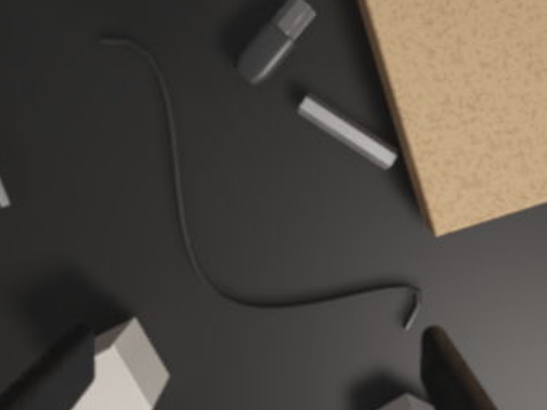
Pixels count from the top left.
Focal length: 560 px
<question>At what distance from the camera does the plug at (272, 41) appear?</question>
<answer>8.9 in</answer>
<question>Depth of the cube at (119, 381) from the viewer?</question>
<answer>9.2 in</answer>
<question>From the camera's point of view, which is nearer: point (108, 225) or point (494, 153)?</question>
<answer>point (494, 153)</answer>
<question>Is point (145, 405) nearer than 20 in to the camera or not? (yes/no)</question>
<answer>yes</answer>
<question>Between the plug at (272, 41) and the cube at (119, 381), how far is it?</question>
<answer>6.0 in</answer>
